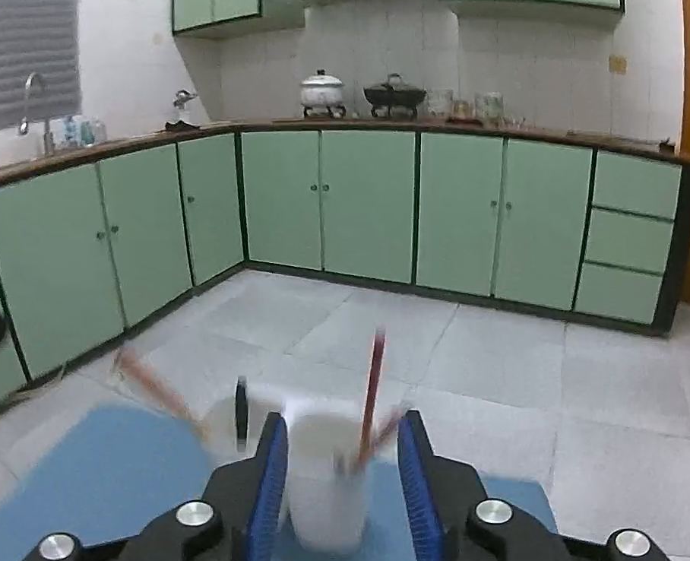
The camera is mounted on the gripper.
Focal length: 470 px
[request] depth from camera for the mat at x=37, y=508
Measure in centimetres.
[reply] 38.9 cm
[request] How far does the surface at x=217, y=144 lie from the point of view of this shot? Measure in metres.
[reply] 2.154 m
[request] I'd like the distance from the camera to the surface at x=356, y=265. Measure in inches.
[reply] 88.6 in
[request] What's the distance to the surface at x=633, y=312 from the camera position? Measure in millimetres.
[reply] 1723 mm
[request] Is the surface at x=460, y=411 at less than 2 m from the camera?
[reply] yes
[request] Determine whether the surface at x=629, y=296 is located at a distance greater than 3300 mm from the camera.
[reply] no
